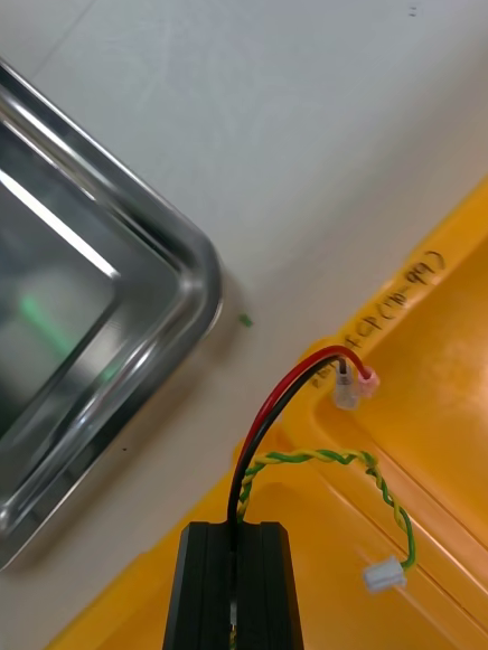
> Please tell me the depth of the yellow bin @ (x=460, y=333) as seen from the camera. Round it.
10 inches
> If you measured straight from the yellow bin @ (x=460, y=333) to the point at (x=166, y=529) with a ruler, what would you get? Round it.
8 inches
> Give the depth of the point at (x=198, y=320) relative to the camera. Round it.
9 inches
> Depth of the point at (x=210, y=406) from the viewer? Round it.
11 inches
> closest to cam between the point at (x=363, y=82) and the point at (x=166, y=529)?
the point at (x=363, y=82)
> Give the depth of the point at (x=438, y=498) relative to the camera. Round it.
10 inches
